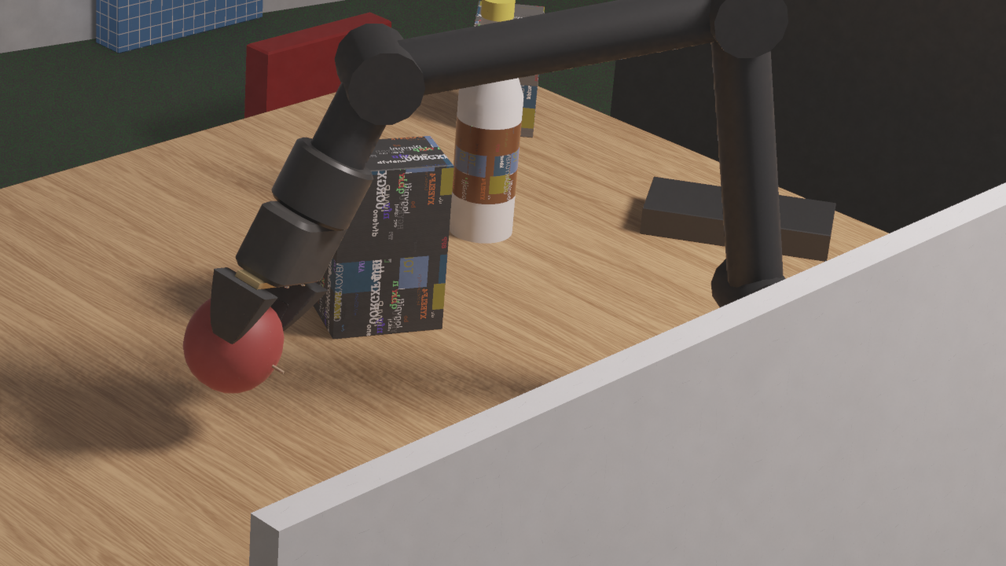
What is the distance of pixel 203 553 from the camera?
165.9 centimetres

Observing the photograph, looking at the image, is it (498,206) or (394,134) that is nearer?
(498,206)

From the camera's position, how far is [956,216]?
1445mm

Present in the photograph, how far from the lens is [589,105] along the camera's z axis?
496.7cm

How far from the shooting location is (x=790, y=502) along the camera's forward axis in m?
1.403

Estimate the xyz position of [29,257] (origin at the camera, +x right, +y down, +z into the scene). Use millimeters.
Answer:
(-423, -23, 2064)

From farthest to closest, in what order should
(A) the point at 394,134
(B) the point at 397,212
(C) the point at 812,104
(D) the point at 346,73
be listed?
(C) the point at 812,104, (A) the point at 394,134, (B) the point at 397,212, (D) the point at 346,73

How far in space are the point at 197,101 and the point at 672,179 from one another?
8.845ft

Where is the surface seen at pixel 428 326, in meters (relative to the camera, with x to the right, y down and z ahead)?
(-0.064, 0.038, 1.993)

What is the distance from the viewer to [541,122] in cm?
244.3

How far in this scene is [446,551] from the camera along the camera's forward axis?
45.78 inches

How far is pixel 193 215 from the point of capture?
2169 mm

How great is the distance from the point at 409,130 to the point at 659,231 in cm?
33.0

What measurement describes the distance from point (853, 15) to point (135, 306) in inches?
37.78

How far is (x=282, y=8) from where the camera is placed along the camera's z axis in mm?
5361

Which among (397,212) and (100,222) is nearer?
(397,212)

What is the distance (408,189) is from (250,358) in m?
0.255
